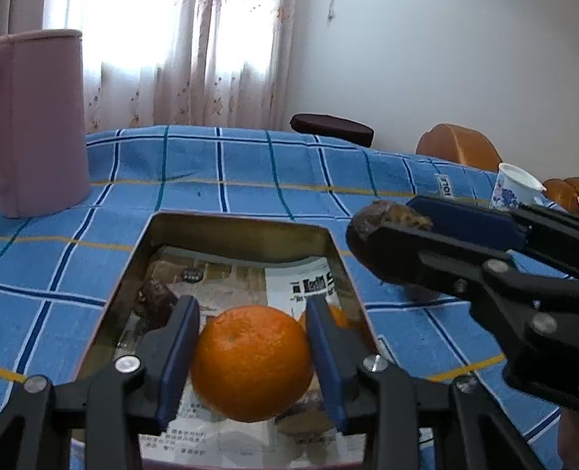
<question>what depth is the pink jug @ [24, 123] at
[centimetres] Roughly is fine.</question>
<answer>23</answer>
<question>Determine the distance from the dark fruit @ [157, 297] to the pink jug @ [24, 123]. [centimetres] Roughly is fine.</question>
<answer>26</answer>
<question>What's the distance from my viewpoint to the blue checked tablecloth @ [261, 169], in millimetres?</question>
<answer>448</answer>
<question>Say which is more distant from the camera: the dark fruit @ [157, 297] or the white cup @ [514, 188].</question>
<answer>white cup</answer>
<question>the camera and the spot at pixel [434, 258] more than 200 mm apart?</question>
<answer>No.</answer>
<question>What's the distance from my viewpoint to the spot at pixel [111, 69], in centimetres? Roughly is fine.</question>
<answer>95</answer>
